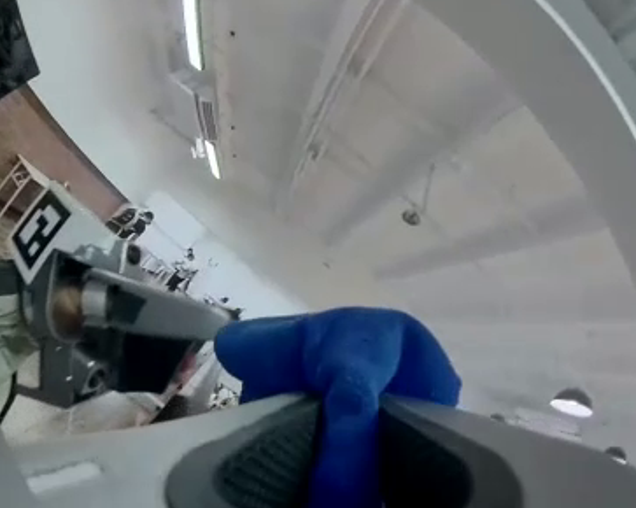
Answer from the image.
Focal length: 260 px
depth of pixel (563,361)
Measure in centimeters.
Looks like 302.7 cm.
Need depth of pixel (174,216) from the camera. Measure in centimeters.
It's about 643.0 cm away.
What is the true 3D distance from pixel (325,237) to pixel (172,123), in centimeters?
It comes to 403.9 cm.
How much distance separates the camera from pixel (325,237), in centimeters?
I'd say 592.5 cm.
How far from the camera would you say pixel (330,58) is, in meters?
That's 2.204 m.
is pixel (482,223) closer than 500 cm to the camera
Yep.
